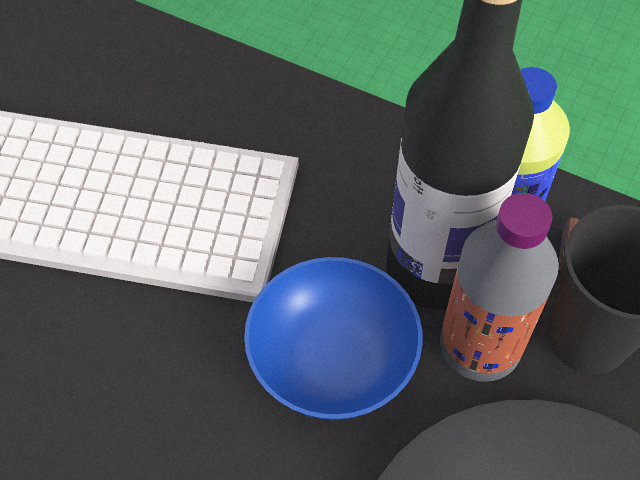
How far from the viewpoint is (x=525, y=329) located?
0.597 meters

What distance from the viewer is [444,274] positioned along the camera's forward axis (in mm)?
644

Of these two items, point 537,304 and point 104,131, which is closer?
point 537,304

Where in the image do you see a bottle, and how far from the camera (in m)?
[500, 290], 0.555 m

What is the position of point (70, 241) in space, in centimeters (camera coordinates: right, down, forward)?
(-18.8, 0.1, 70.0)

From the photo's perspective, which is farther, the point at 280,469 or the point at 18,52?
the point at 18,52

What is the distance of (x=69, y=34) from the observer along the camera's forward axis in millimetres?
834

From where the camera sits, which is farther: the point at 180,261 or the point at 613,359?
the point at 180,261

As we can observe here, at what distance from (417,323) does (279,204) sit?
0.500 ft

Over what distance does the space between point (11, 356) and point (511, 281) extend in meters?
0.361

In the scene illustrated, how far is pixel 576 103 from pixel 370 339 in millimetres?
1147

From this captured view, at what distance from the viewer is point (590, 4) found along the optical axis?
71.55 inches

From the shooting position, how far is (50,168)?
736mm

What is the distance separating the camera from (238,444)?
63.5cm

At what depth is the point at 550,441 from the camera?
24.58 inches

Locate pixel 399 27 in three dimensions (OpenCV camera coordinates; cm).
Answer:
(15.3, -40.8, 178.5)

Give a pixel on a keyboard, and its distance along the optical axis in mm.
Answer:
(141, 206), 717 mm

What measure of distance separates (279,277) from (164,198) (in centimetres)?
12.4

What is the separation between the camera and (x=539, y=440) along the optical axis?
62.5 cm
